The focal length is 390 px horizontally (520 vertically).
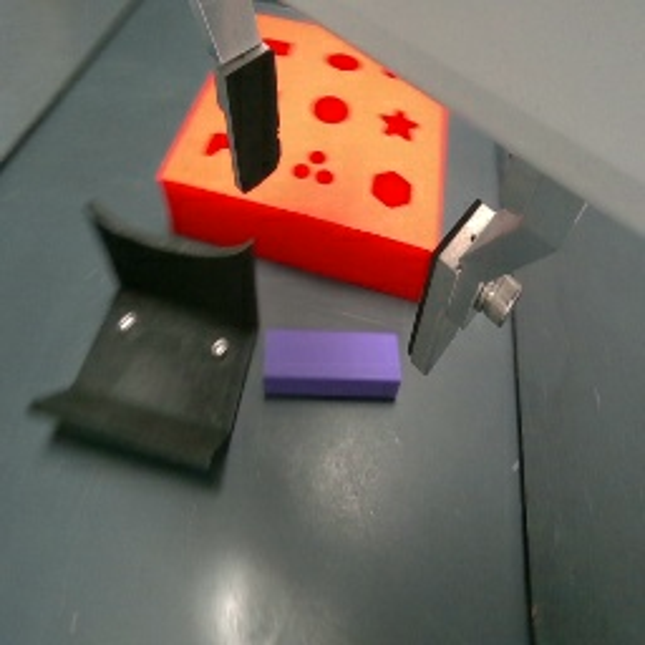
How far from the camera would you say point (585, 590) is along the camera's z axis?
22.0cm

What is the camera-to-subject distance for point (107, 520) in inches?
9.86

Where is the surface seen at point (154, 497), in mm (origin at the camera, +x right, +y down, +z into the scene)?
(-106, 87, 258)

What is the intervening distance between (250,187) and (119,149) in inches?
11.92

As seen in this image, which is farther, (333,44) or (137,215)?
(333,44)

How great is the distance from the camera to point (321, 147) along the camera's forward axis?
1.142ft

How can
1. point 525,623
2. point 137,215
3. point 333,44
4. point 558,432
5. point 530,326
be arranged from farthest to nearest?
1. point 333,44
2. point 137,215
3. point 530,326
4. point 558,432
5. point 525,623

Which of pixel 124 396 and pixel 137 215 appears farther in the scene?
pixel 137 215

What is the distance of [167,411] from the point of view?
0.278 meters

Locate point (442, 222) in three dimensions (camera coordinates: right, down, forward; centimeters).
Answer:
(12.5, -7.3, 38.6)

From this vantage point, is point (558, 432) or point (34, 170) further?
point (34, 170)

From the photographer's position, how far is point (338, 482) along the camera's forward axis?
26.9cm

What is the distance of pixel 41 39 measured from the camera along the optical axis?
43.5cm

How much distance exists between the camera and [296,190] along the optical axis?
321 millimetres

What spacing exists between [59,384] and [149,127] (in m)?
0.239

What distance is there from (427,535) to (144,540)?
18.1 centimetres

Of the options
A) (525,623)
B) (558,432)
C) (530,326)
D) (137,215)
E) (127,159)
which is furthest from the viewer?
(127,159)

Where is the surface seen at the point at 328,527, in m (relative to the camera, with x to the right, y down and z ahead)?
(0.009, 0.101, 0.256)

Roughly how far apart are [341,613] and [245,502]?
3.10 inches

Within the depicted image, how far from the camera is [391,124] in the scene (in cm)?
36.9

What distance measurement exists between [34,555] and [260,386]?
161mm

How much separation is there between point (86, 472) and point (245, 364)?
0.119 m

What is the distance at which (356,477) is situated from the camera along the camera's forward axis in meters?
0.271
